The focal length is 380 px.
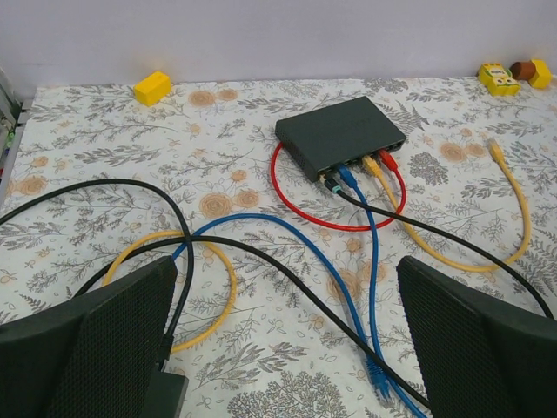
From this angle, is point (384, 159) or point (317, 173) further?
point (384, 159)

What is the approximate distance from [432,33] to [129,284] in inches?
25.19

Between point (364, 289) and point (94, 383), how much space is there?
0.357 m

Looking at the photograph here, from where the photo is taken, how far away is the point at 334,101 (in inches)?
23.55

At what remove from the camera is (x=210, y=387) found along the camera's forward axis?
34.7 centimetres

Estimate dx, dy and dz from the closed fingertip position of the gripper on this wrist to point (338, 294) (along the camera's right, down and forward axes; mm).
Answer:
(63, 74, 259)

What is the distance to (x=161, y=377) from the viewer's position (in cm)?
32.1

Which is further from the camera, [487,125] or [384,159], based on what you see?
[487,125]

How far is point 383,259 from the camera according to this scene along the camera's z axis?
0.438 m

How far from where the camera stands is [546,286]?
1.414 feet

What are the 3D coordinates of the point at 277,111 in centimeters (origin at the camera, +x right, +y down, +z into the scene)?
(-0.1, -14.8, 57.3)

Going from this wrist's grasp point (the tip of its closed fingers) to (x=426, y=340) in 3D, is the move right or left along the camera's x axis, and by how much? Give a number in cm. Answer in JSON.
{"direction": "right", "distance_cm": 4.3}

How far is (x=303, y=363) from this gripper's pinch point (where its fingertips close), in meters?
0.253

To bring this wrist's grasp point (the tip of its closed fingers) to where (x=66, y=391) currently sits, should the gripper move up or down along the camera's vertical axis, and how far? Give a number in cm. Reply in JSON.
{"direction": "down", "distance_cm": 1.8}

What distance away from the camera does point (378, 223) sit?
1.532ft

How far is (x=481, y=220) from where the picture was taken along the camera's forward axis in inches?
18.96

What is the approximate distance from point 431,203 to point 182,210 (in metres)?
0.323

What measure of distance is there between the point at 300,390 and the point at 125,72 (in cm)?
50.0

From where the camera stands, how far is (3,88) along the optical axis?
0.543 meters

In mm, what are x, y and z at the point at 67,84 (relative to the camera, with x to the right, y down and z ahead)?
(-313, -186, 567)

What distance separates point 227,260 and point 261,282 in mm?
45

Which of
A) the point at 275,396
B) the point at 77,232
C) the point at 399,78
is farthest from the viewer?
the point at 399,78

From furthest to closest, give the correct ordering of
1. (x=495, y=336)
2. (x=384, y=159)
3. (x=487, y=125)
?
(x=487, y=125)
(x=384, y=159)
(x=495, y=336)

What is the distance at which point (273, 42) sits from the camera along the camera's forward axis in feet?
1.846

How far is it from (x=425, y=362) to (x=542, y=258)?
0.443 meters

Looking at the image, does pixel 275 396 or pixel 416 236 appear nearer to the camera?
pixel 275 396

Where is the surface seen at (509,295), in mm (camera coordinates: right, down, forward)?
(269, 101, 421)
